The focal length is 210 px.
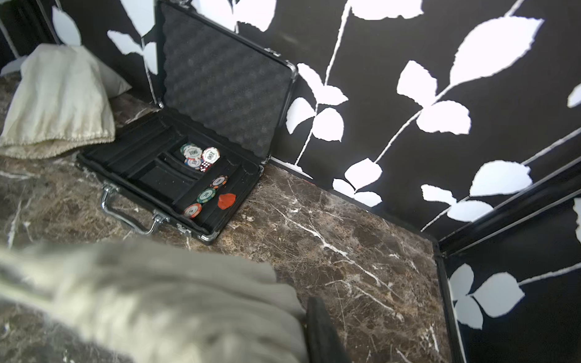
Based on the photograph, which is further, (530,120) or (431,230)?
(431,230)

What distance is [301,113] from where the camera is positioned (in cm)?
48.7

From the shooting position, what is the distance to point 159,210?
0.35 meters

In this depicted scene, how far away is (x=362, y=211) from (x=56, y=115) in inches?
26.75

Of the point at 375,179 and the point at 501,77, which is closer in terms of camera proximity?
the point at 501,77

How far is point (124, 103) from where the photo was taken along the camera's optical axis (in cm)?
53.3

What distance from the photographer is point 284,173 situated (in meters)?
0.55

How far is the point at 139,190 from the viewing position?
360mm

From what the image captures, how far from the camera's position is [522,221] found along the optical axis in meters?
0.45

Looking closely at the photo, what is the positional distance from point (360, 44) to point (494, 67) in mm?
210

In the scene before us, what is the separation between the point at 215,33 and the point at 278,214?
13.88 inches

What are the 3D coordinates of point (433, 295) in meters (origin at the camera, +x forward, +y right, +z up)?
(0.457, 0.317, -0.236)

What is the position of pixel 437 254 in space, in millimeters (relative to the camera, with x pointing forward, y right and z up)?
(556, 393, -182)

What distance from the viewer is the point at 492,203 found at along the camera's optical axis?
0.48m

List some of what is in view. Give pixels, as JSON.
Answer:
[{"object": "soil bag", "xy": [148, 298]}]

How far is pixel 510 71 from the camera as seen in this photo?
33.5cm

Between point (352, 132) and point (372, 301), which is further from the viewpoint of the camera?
point (352, 132)

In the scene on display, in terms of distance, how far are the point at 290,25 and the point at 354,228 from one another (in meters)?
0.42
